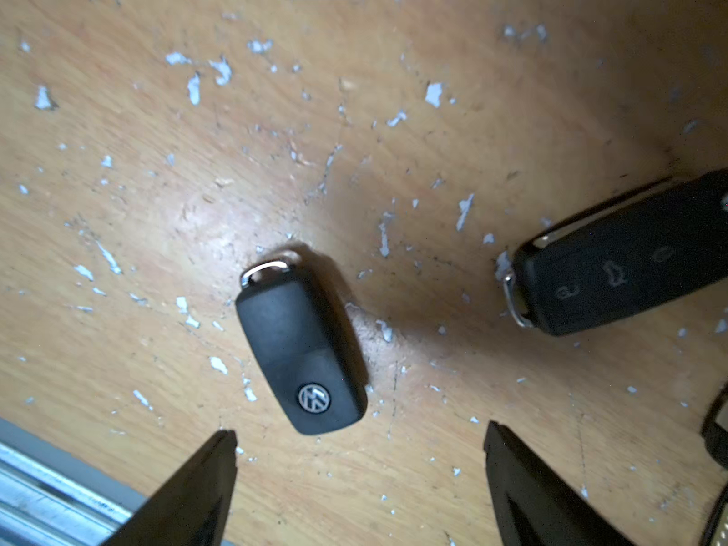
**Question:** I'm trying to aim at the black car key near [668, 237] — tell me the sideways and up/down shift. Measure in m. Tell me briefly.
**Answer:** About 0.092 metres to the right and 0.056 metres up.

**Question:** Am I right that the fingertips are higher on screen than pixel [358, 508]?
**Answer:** Yes.

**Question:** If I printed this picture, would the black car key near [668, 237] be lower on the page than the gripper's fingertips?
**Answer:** No.

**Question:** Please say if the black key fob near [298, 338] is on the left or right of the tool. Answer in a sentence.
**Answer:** Pretty sure it's left.

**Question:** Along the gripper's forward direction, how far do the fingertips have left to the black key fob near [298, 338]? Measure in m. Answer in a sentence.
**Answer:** I'd say 0.026 metres.

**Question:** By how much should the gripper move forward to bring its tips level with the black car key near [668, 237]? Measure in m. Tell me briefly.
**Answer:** Approximately 0.023 metres.

